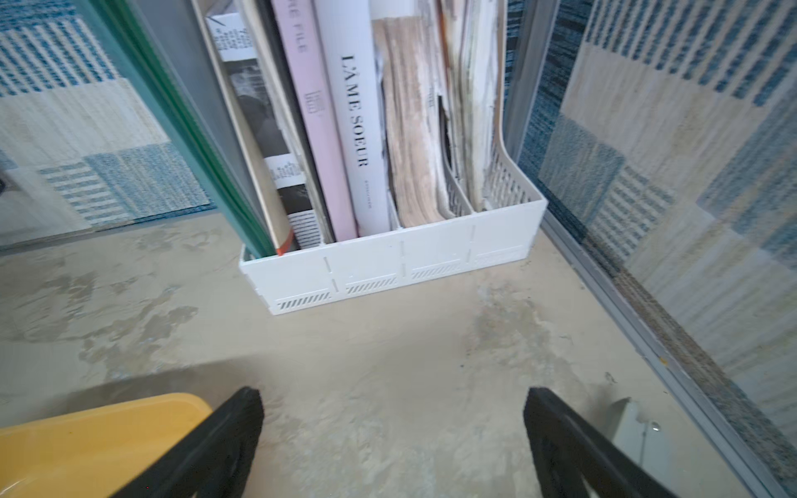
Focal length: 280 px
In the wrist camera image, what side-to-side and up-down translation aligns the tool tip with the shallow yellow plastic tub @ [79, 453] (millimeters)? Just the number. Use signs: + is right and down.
(-279, 178)
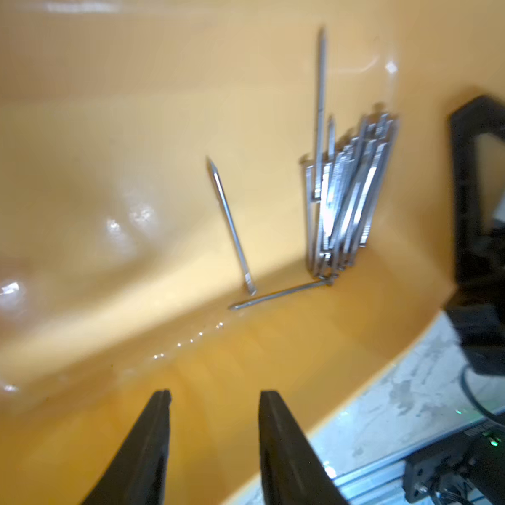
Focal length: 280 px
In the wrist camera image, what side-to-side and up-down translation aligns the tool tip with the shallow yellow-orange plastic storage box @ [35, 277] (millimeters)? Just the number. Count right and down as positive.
(-81, -20)
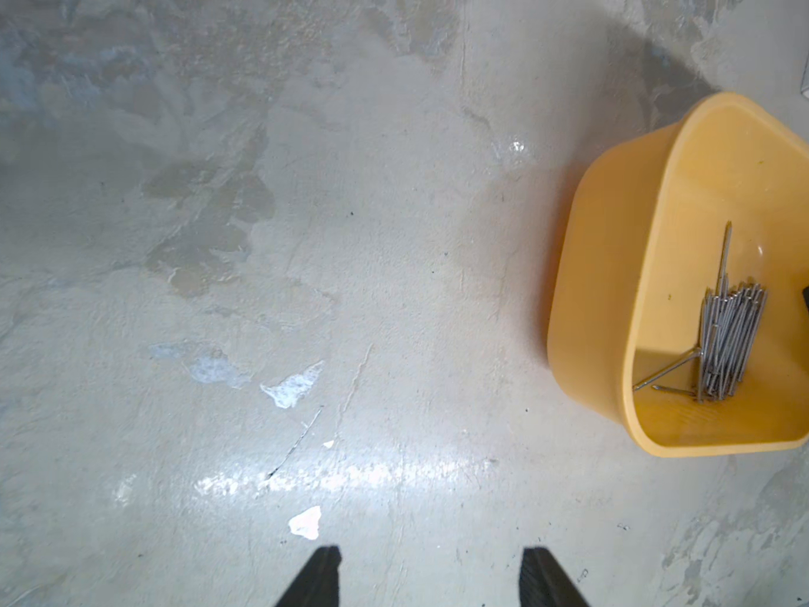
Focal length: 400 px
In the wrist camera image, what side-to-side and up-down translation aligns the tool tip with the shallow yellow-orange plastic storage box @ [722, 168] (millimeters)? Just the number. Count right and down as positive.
(180, -68)
